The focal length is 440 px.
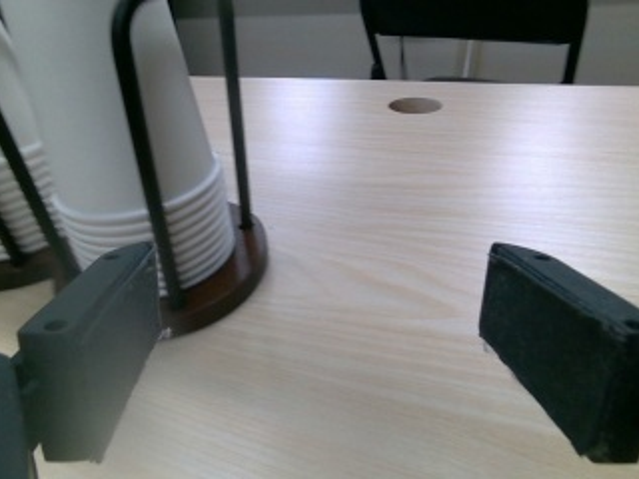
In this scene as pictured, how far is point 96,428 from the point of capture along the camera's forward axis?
68mm

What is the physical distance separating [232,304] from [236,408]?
5.1 cm

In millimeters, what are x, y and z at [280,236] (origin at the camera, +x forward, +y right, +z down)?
(245, -23, -2)

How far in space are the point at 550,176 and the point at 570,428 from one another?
24.8cm

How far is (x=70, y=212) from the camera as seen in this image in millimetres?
166

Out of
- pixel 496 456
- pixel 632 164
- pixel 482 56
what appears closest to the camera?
pixel 496 456

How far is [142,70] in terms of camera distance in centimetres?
14.6

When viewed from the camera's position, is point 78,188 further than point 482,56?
No

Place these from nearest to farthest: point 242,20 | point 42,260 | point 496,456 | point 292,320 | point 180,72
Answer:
point 496,456 → point 180,72 → point 292,320 → point 42,260 → point 242,20

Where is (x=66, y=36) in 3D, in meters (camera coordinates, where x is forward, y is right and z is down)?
(0.132, -0.081, -0.065)

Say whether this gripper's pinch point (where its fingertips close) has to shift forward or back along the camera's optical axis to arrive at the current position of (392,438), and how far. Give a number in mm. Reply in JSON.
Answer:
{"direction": "forward", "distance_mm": 33}

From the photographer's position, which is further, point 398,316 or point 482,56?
point 482,56

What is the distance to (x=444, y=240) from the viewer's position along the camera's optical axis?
23.6cm

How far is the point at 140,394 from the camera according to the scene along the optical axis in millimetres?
160

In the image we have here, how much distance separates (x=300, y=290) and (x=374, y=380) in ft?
0.20

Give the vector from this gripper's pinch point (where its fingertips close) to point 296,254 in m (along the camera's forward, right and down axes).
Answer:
(0.118, -0.012, 0.002)

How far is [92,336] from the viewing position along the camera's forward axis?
0.215 ft

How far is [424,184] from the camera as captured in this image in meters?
0.29

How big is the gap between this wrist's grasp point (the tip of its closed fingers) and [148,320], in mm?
43

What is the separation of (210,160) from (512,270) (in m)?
0.14

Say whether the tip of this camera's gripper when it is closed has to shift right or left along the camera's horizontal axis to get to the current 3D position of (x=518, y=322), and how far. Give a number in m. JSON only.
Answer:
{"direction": "right", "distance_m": 0.041}

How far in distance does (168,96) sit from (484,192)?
7.84 inches

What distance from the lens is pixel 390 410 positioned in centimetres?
15.4

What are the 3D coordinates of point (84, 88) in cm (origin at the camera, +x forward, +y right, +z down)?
(14.0, -7.9, -5.1)

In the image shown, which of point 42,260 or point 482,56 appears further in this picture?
point 482,56

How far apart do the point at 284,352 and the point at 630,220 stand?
202 mm

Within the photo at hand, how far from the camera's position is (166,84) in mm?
156
